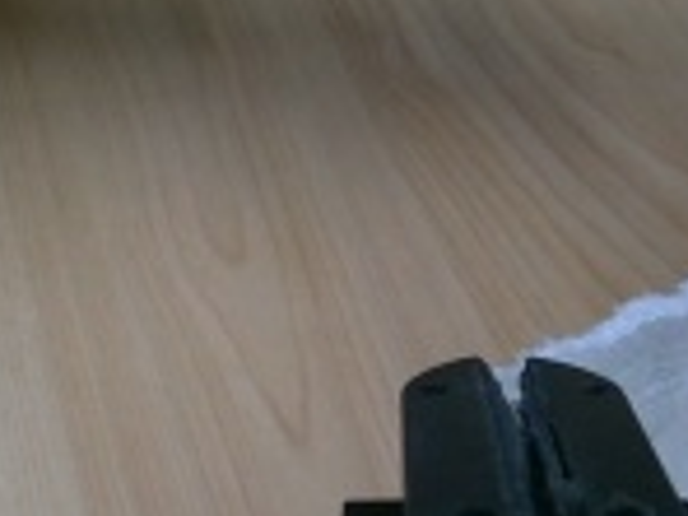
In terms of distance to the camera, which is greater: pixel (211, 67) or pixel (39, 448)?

pixel (211, 67)

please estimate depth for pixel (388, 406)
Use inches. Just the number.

8.2

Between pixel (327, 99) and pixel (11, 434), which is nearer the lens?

pixel (11, 434)

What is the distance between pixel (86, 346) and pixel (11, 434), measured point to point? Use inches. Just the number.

1.0

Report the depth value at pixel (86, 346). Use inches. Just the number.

8.3

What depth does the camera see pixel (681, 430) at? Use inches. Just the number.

7.9

